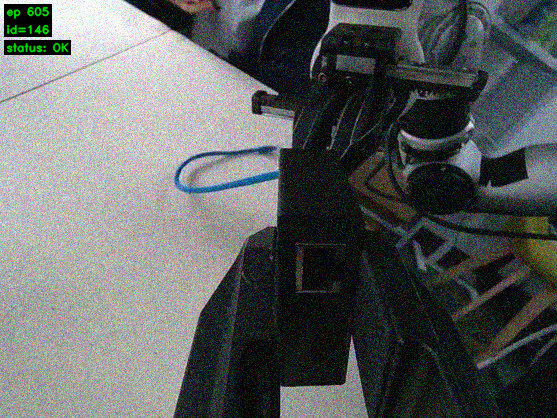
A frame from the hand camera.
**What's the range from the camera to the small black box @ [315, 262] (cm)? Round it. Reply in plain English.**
From where the picture was taken, the small black box @ [315, 262] is about 8 cm away.

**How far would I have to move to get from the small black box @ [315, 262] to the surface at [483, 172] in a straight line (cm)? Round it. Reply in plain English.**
The Euclidean distance from the small black box @ [315, 262] to the surface at [483, 172] measures 31 cm.

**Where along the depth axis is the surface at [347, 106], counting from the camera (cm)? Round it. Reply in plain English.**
The photo places the surface at [347, 106] at a depth of 16 cm.

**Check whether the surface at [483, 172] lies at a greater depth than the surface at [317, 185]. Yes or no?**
yes

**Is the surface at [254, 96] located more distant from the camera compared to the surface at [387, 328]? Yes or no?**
yes

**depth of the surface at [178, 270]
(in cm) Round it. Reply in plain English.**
The depth at the surface at [178, 270] is 28 cm.

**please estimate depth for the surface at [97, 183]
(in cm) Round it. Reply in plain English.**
Along the camera's viewing axis, the surface at [97, 183] is 30 cm out.

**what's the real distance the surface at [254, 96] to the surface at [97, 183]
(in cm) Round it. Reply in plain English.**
The surface at [254, 96] and the surface at [97, 183] sit about 18 cm from each other.

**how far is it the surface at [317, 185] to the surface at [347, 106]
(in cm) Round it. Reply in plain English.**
The Euclidean distance from the surface at [317, 185] to the surface at [347, 106] measures 8 cm.

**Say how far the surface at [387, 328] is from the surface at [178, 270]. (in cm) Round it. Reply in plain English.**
The distance of the surface at [387, 328] from the surface at [178, 270] is about 24 cm.

